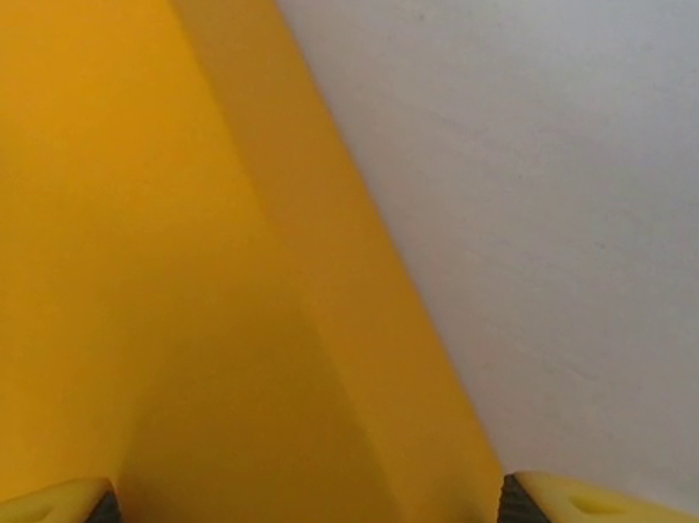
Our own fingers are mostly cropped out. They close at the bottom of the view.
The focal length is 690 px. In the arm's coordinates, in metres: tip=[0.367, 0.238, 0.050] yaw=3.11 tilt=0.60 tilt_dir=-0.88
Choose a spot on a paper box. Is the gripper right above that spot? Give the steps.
Paper box: pixel (93, 269)
Where the gripper would land: (314, 510)
Error right in the picture ≈ -0.024 m
Error up in the picture ≈ 0.033 m
Picture right, in the arm's axes = (cos(yaw), sin(yaw)) = (cos(3.11), sin(3.11)) = (-1.000, 0.032)
Picture up, in the arm's axes = (-sin(yaw), cos(yaw)) = (-0.032, -1.000)
Move = error right × picture right + error up × picture up = -0.024 × (-1.000, 0.032) + 0.033 × (-0.032, -1.000) = (0.023, -0.034) m
Target = tip + move = (0.367, 0.238) + (0.023, -0.034) = (0.390, 0.204) m
Distance to move = √(0.023² + (-0.034)²) = 0.041 m
Lined up (within 0.02 m)? 0.041 ≥ 0.02, so no
